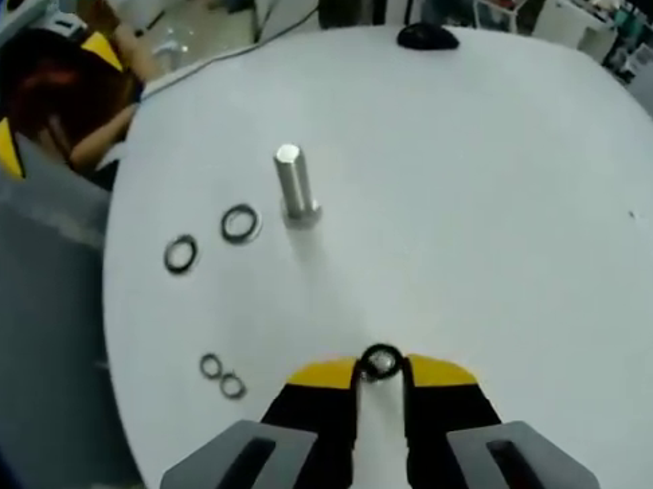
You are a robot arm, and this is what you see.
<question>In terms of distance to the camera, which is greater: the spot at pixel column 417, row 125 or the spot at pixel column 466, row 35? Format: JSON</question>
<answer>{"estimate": "spot at pixel column 466, row 35"}</answer>
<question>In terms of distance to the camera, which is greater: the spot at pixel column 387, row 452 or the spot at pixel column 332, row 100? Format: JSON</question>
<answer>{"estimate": "spot at pixel column 332, row 100"}</answer>
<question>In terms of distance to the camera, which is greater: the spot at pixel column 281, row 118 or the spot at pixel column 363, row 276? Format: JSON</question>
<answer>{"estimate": "spot at pixel column 281, row 118"}</answer>
